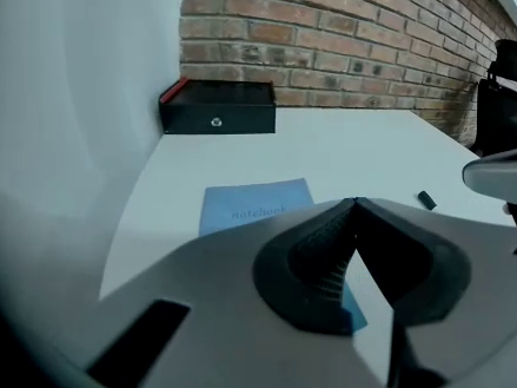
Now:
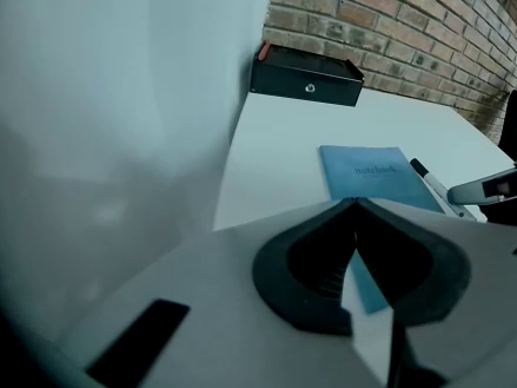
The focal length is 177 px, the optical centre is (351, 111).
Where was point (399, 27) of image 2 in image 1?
[324, 36]
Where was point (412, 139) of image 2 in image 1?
[338, 162]
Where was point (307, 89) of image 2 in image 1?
[214, 123]
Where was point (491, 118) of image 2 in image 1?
[463, 112]
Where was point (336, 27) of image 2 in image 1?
[251, 50]
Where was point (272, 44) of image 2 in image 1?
[189, 79]
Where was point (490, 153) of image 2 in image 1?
[454, 157]
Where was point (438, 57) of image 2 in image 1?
[380, 60]
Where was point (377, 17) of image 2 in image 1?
[295, 30]
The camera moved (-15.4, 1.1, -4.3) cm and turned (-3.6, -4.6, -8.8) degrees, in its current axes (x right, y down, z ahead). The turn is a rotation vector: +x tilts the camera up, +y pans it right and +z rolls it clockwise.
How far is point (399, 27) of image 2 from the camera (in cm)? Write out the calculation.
In image 1: (324, 36)
Lens distortion: too large to triangulate
Estimated depth ≈ 51.7 cm
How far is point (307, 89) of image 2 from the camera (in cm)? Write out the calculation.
In image 1: (214, 123)
Lens distortion: too large to triangulate
Estimated depth ≈ 36.9 cm
